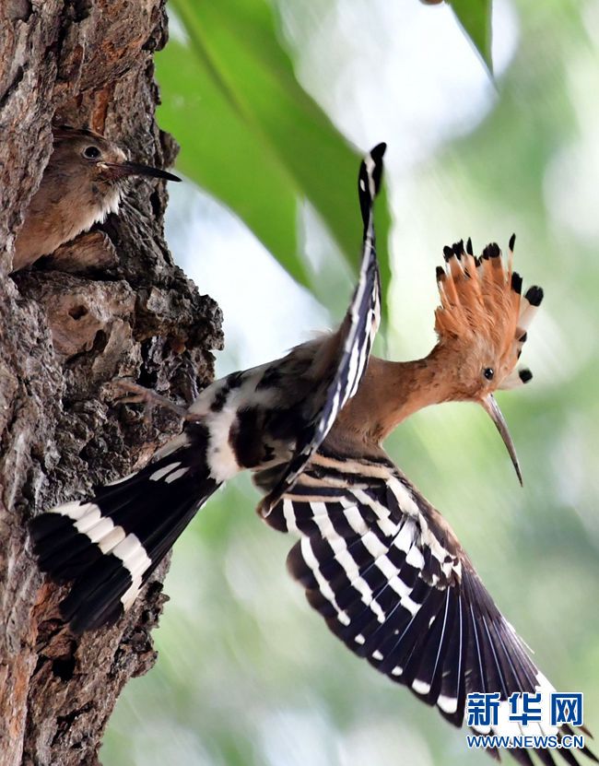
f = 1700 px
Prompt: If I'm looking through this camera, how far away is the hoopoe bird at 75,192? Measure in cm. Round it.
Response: 82 centimetres.

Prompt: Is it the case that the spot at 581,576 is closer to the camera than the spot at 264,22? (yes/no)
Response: No.

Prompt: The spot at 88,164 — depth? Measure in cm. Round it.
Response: 82 centimetres.

